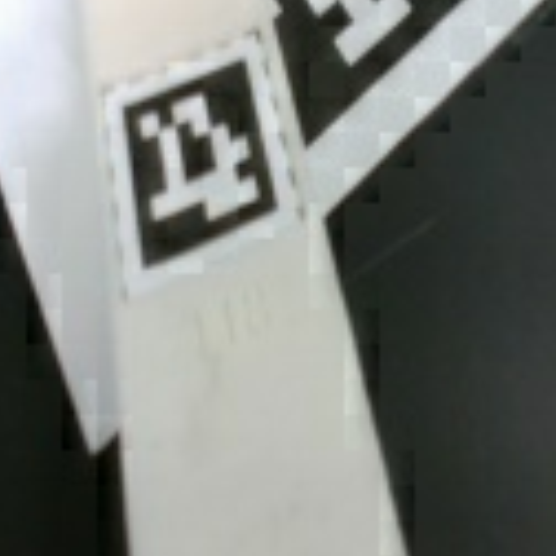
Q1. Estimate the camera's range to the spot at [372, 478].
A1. 8.3 cm

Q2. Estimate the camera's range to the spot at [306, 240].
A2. 9.8 cm

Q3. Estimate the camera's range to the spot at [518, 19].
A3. 15.4 cm

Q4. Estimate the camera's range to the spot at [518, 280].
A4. 12.9 cm

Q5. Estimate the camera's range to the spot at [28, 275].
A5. 13.8 cm

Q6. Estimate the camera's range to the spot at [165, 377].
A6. 9.1 cm

